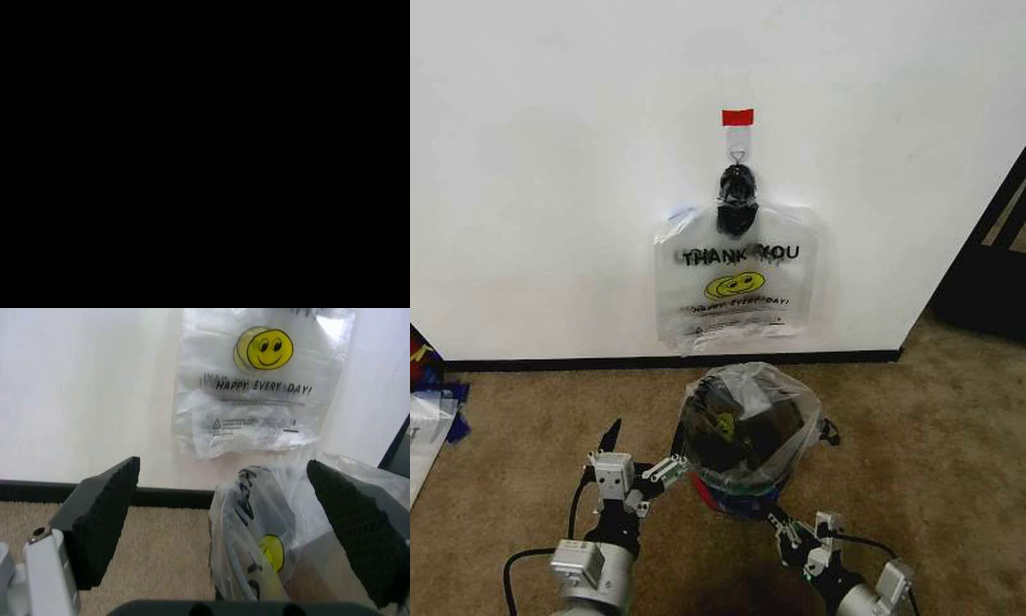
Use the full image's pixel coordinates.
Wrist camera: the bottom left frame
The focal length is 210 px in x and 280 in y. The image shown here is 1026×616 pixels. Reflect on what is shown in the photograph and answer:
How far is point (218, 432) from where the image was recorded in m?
0.45

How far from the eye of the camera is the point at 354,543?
91 mm

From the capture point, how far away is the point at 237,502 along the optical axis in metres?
0.27

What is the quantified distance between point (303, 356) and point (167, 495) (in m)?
0.42

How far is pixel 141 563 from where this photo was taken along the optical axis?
0.49 m

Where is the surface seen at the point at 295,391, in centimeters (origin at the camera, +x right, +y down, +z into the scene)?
(20.2, -12.0, 46.0)

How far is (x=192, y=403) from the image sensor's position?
0.41m

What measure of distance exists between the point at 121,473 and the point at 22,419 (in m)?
0.51

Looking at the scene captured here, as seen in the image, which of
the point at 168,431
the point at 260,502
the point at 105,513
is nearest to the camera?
the point at 105,513

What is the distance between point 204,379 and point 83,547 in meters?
0.36

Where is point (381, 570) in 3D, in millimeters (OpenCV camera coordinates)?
(67, 31, 78)

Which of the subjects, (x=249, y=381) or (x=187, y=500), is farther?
(x=187, y=500)

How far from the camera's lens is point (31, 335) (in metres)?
0.39

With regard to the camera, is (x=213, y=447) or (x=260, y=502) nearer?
(x=260, y=502)

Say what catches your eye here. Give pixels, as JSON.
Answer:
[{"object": "bagged bin", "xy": [256, 544]}]

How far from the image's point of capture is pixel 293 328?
1.343 ft

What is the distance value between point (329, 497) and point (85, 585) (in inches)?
4.54

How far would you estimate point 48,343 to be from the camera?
1.296ft
